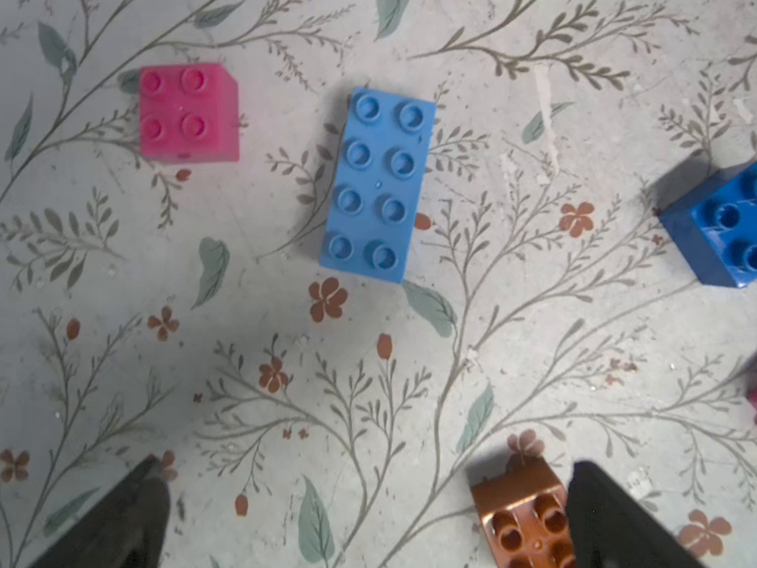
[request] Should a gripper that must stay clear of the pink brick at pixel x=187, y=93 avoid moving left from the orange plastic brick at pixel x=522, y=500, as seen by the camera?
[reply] yes
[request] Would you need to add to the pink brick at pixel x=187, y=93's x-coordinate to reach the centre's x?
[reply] yes
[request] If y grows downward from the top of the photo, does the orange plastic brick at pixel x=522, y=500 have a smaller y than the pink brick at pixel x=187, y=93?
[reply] no
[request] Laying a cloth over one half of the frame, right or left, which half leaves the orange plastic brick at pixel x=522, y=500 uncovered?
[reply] left
